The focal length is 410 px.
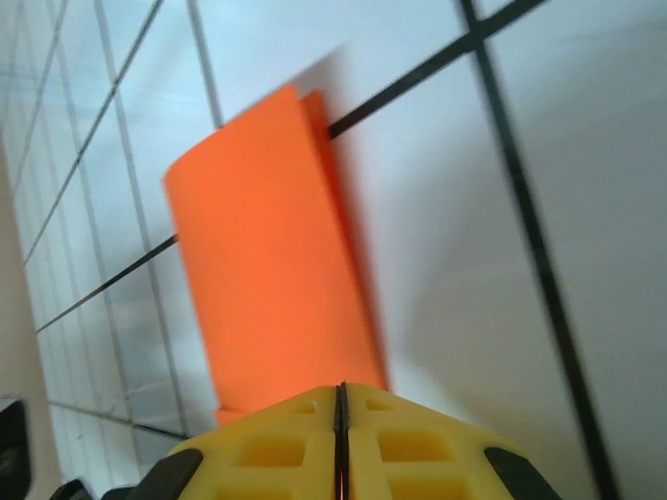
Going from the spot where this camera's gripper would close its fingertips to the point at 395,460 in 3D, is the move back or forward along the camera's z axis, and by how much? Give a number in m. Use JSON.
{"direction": "back", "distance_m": 0.021}

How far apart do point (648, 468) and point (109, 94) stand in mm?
286

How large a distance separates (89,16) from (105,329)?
21.4 centimetres

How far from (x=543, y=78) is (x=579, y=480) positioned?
75 mm

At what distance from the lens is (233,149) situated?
13.9cm

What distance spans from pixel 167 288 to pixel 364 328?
13.8cm

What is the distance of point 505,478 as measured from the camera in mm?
55

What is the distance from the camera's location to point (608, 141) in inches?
2.67

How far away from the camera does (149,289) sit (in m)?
0.231

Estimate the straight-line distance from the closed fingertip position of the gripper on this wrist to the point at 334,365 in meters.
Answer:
0.028

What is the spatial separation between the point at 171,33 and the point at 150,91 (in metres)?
0.033

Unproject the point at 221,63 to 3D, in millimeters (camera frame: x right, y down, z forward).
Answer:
(-41, -70, 150)

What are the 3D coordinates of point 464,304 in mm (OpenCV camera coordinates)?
(29, 11, 91)

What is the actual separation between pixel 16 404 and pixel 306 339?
12.8 centimetres

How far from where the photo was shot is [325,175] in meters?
0.113

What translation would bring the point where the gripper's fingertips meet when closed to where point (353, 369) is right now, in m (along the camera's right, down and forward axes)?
(0.004, -0.002, 0.022)

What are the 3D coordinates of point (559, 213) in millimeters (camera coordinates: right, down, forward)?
(41, -8, 74)

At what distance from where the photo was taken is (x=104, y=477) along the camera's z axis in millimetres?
374

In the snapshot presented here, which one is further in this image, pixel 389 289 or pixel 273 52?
pixel 273 52

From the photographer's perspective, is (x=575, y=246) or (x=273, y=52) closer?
(x=575, y=246)

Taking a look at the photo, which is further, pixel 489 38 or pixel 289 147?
pixel 289 147

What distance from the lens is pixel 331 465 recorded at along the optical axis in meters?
0.060

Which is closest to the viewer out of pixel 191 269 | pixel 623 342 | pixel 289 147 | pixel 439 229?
pixel 623 342

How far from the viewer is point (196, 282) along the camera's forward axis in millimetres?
172

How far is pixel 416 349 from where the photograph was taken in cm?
10.1

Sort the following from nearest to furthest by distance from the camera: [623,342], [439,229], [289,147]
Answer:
[623,342], [439,229], [289,147]

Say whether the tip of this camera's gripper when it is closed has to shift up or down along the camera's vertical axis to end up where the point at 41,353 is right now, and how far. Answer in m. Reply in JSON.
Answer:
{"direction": "down", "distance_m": 0.109}
